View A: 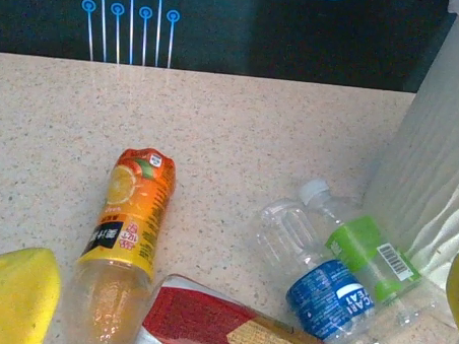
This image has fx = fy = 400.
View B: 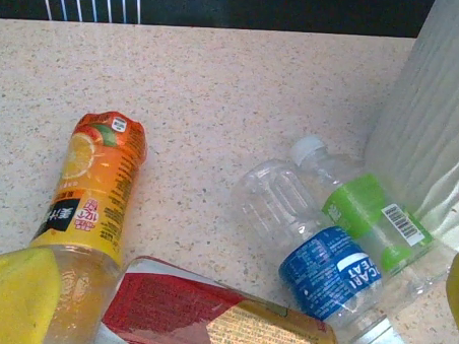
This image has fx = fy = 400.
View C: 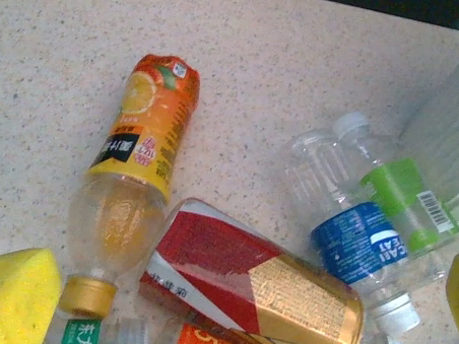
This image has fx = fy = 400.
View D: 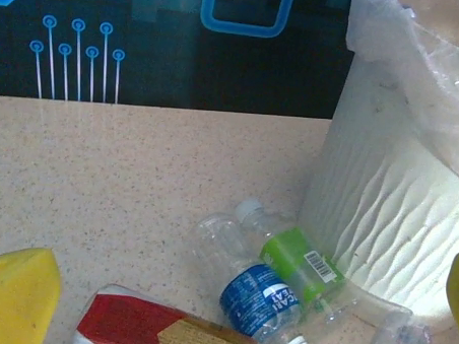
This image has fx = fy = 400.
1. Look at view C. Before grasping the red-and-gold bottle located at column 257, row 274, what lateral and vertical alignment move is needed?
Right by 0.3 cm, then down by 12.1 cm
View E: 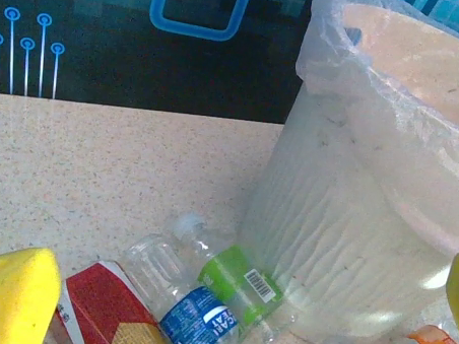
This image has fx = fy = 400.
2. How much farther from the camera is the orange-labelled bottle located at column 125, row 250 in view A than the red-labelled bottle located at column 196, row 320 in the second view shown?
8.0 cm
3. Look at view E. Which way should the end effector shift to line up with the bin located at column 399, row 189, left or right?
Right
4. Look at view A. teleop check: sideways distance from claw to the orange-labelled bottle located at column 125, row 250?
Left by 9.9 cm
